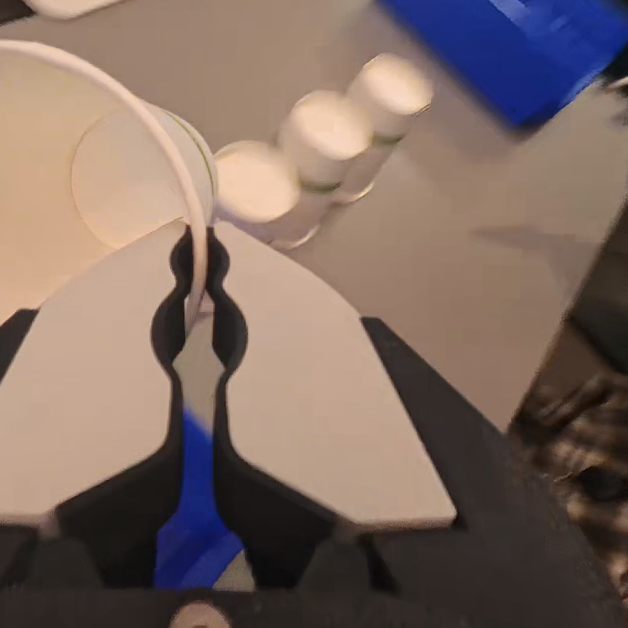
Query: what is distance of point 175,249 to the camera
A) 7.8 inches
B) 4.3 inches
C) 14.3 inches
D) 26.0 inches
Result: B) 4.3 inches
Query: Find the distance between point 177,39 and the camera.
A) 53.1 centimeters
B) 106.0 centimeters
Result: A) 53.1 centimeters
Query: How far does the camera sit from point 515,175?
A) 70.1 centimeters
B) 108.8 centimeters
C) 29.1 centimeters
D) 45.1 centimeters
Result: A) 70.1 centimeters
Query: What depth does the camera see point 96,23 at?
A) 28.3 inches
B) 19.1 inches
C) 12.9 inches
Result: B) 19.1 inches
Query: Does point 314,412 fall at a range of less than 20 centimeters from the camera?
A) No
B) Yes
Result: B) Yes
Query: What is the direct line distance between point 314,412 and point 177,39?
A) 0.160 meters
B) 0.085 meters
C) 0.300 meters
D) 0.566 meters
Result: D) 0.566 meters
